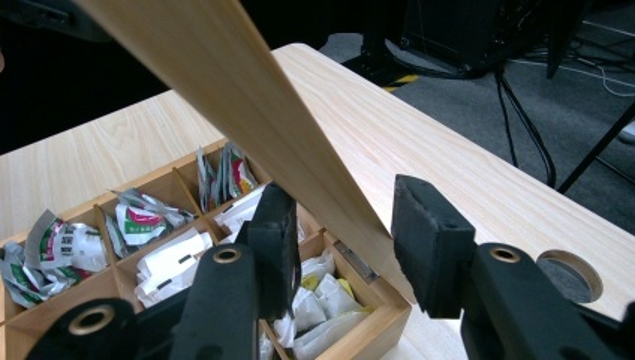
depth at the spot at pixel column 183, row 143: 44.0 centimeters
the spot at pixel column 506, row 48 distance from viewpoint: 158.0 centimeters
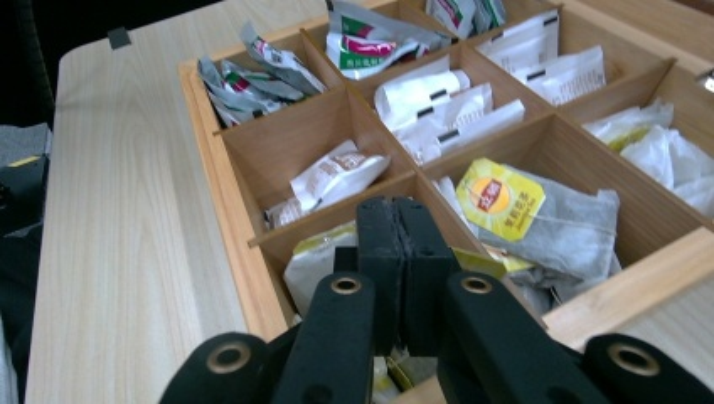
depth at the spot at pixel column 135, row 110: 32.7 centimeters
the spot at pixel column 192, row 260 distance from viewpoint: 22.4 centimeters
